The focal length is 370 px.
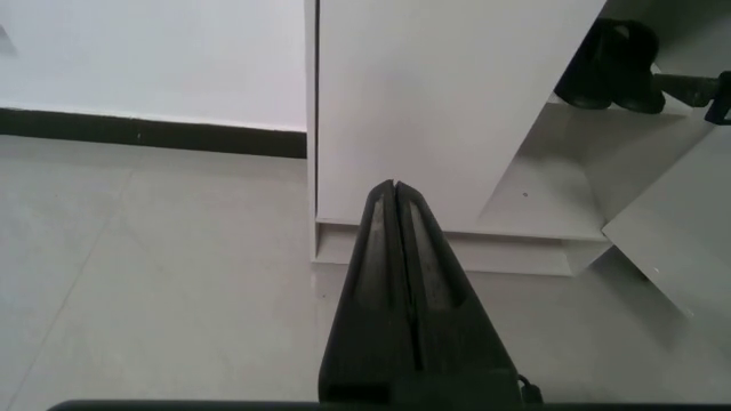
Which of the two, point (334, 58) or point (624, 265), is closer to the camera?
point (334, 58)

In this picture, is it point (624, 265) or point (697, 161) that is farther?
point (624, 265)

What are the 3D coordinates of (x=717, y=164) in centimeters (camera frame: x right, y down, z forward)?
(36.3, -4.5, 37.9)

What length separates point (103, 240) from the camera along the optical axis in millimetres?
569

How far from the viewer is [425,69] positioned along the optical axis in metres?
0.325

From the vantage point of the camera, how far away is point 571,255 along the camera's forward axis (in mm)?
625

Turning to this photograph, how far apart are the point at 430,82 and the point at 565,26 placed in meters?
0.113

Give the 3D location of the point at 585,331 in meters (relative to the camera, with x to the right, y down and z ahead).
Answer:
(0.346, 0.192, 0.578)

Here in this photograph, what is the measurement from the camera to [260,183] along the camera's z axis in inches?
25.90

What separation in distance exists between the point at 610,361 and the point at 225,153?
2.359 ft

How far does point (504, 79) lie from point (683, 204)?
27.7 cm

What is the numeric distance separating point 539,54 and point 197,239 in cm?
52.6

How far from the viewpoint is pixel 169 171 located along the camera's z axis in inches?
25.64

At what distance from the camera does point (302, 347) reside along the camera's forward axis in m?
0.509

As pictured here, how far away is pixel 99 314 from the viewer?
50.5 centimetres

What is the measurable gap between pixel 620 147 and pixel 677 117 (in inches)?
3.39

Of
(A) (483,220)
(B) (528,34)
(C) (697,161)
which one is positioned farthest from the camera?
(A) (483,220)

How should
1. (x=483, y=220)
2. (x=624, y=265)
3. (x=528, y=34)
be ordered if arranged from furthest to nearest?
(x=624, y=265) > (x=483, y=220) > (x=528, y=34)

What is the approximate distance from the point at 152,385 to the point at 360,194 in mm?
352

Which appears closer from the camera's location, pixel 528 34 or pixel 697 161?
pixel 528 34

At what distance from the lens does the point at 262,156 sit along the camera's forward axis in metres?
0.689

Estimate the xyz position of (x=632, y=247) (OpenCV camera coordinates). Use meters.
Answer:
(0.353, 0.050, 0.487)

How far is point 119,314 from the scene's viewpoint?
507mm
